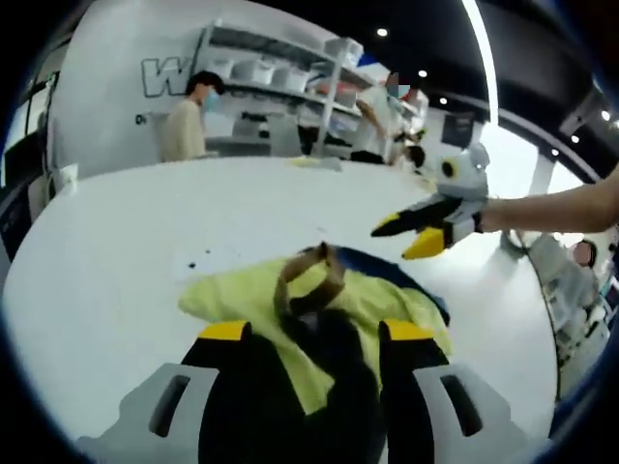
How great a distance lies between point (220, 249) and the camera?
27.0 cm

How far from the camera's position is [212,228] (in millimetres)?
309

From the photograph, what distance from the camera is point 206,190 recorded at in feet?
1.43

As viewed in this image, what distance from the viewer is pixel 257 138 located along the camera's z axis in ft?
5.92

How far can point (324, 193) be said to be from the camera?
1.855ft

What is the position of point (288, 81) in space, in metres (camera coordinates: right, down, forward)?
(-0.256, -1.519, 1.659)

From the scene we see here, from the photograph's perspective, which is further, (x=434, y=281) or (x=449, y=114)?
(x=449, y=114)

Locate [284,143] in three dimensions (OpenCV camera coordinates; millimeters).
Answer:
(-233, -706, 1520)

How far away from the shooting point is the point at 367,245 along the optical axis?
1.209ft

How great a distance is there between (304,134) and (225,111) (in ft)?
3.28

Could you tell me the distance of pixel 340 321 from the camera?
16.4cm

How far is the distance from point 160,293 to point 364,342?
0.22m

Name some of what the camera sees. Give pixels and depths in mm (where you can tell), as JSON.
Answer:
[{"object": "bare forearm", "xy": [561, 208]}, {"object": "garment", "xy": [319, 319], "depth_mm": 160}, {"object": "white tabletop", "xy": [116, 251]}]

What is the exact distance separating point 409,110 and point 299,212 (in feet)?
13.78

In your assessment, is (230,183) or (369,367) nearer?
(369,367)

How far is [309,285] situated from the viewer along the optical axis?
213mm

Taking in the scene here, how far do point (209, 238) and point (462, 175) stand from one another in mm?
374
